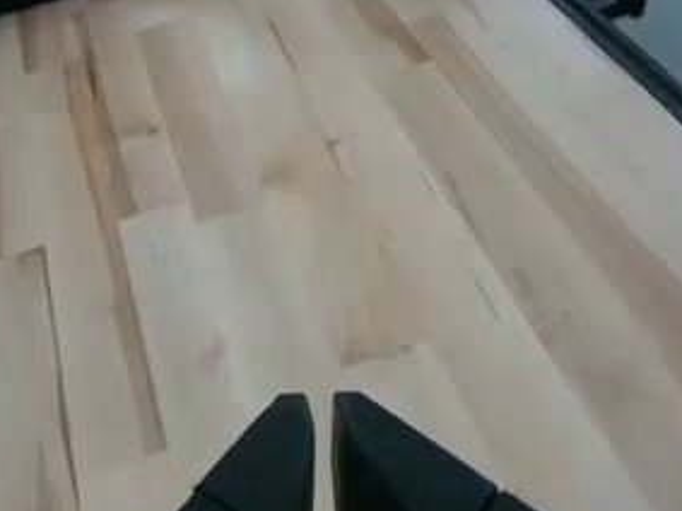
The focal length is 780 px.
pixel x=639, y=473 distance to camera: 32.4 cm
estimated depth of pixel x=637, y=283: 38.8 cm
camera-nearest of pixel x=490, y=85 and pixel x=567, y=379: pixel x=567, y=379
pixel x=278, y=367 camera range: 36.9 cm
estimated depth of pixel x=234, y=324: 38.7 cm
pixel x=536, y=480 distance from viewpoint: 32.4 cm
